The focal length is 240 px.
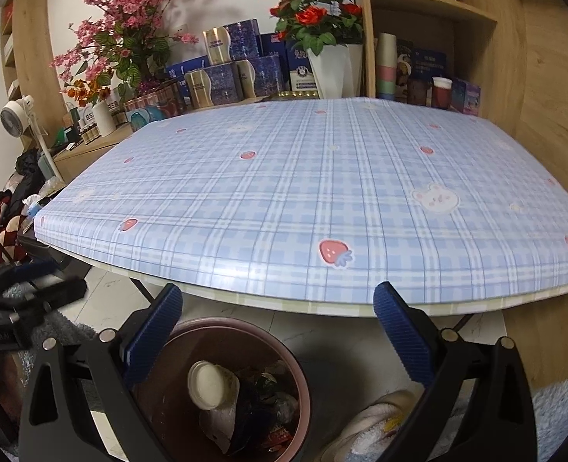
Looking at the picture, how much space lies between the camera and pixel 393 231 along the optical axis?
213 millimetres

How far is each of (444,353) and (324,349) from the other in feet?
1.962

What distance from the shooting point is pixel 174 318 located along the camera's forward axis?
0.100m

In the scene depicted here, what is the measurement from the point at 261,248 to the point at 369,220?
0.362ft

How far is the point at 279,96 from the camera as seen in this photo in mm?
782

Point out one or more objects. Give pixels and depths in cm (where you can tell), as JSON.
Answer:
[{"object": "fan", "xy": [18, 118]}, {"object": "slipper", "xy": [372, 429]}, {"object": "white cup", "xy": [208, 386], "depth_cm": 32.5}]

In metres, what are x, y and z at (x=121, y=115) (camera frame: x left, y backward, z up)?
(0.944, -1.029, 0.660)

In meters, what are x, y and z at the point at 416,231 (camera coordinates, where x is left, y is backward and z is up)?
(-0.129, -0.209, -0.001)

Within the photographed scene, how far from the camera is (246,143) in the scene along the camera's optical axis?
0.400 m

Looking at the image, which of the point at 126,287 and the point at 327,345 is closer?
the point at 327,345

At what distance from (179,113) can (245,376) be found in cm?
96.6

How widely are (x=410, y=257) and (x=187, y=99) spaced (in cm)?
106.0

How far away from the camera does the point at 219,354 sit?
0.383 meters

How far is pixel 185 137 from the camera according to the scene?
49.2 cm

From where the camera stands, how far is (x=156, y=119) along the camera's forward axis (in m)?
0.753

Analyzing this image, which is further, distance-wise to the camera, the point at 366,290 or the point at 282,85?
the point at 282,85

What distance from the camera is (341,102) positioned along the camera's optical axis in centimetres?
55.6

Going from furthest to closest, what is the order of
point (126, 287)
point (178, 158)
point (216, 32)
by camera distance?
1. point (126, 287)
2. point (216, 32)
3. point (178, 158)
